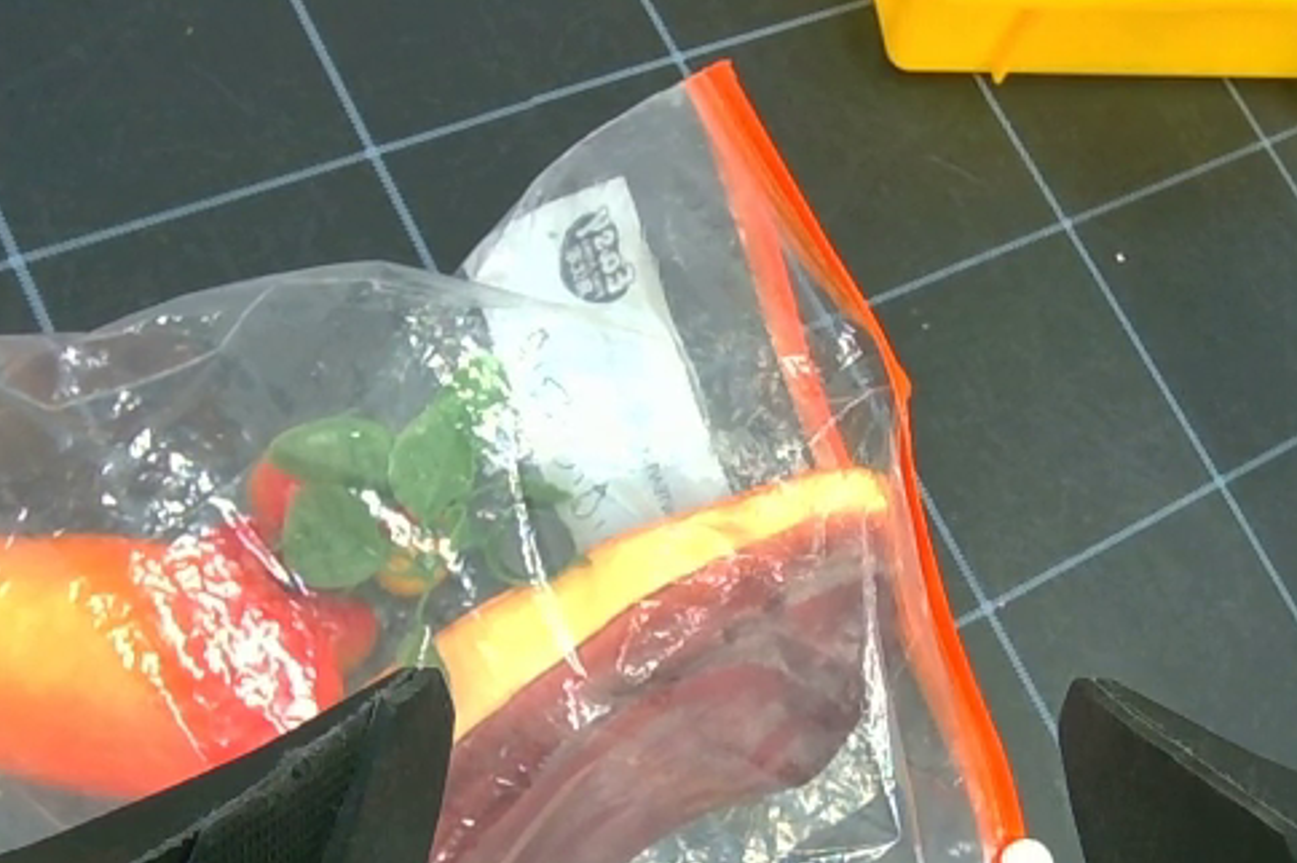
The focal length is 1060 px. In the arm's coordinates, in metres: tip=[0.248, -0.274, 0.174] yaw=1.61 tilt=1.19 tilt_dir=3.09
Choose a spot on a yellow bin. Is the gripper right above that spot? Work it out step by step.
Yellow bin: pixel (1089, 1)
Going straight down, the gripper lands at: (660, 790)
Error right in the image ≈ 0.129 m
Error up in the image ≈ 0.251 m
Image right, in the arm's axes = (cos(yaw), sin(yaw)) = (cos(1.61), sin(1.61)) = (-0.039, 0.999)
Image up, in the arm's axes = (-sin(yaw), cos(yaw)) = (-0.999, -0.039)
Move = error right * image right + error up * image up = 0.129 * (-0.039, 0.999) + 0.251 * (-0.999, -0.039) = (-0.256, 0.119) m
Goal = tip + move = (0.248, -0.274) + (-0.256, 0.119) = (-0.008, -0.155) m
Distance to move = sqrt((-0.256)^2 + 0.119^2) = 0.282 m
Lined up (within 0.02 m)? 0.282 >= 0.02, so no
